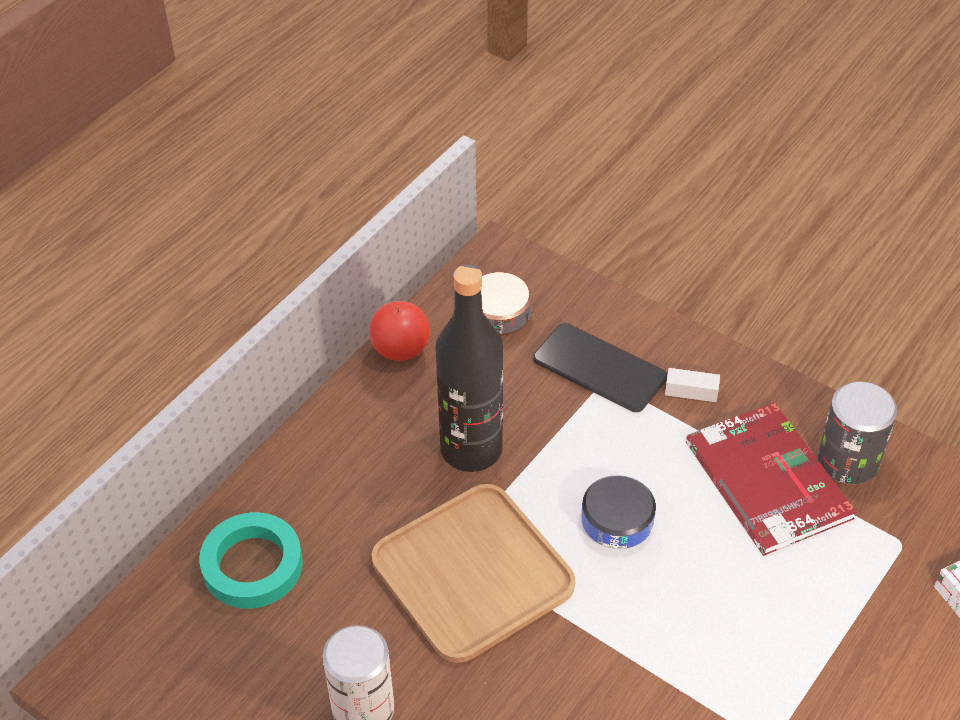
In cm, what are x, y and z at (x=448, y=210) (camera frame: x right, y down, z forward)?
(-4.3, -20.4, 202.5)

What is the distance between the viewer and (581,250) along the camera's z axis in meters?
2.937

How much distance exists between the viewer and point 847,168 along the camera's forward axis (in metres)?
3.087

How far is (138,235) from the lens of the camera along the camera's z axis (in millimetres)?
2976

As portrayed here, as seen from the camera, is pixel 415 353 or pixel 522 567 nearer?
pixel 522 567

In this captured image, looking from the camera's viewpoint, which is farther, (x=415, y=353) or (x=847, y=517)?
(x=415, y=353)

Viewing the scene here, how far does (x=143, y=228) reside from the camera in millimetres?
2989

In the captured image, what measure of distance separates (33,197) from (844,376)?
5.438 ft

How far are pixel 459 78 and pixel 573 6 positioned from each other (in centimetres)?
37.1

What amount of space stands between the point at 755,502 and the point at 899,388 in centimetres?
106.5

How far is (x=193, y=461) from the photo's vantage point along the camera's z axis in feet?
5.798

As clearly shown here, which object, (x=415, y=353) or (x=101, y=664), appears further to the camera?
(x=415, y=353)

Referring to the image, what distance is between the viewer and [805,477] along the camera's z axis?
1.759 metres

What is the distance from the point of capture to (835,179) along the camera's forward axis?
3065mm

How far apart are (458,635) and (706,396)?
45.3 centimetres

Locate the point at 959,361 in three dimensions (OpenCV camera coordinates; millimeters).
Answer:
(884, 3, 2740)

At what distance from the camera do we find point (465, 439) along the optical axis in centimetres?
174.1
